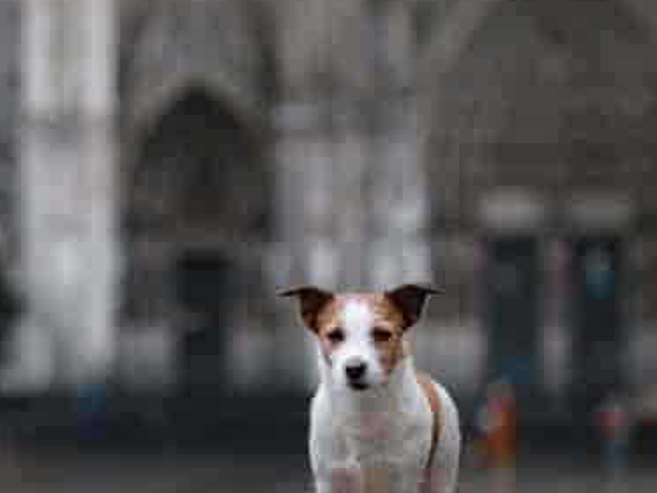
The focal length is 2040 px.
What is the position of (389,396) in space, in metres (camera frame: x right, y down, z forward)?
(0.16, 0.40, 5.50)

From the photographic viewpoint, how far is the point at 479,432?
91.4ft

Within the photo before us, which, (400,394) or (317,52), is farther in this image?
(317,52)

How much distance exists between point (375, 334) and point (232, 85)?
84.1 ft

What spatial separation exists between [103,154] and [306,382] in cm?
438

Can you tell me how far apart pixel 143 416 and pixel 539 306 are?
7.57 meters

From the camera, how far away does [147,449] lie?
1015 inches

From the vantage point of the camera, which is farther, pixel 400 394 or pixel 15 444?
pixel 15 444

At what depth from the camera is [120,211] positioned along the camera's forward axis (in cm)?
3139

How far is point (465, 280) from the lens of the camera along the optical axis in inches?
1230

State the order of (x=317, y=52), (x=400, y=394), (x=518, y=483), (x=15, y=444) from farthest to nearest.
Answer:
1. (x=317, y=52)
2. (x=15, y=444)
3. (x=518, y=483)
4. (x=400, y=394)

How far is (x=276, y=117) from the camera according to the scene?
97.6ft

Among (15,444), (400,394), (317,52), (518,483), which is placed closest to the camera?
(400,394)

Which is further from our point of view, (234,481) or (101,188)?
(101,188)

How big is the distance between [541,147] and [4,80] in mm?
8406

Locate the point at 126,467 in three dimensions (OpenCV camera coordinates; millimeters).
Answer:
(-2064, 2254, 20735)

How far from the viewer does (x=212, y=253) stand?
31.5 meters

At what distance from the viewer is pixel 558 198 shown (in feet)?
105

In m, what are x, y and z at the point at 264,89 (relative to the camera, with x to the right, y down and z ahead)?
(-0.98, -2.38, 30.91)

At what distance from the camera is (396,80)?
1178 inches

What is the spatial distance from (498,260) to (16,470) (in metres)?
13.9

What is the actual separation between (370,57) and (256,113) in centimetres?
214

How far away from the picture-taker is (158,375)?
30.7 metres
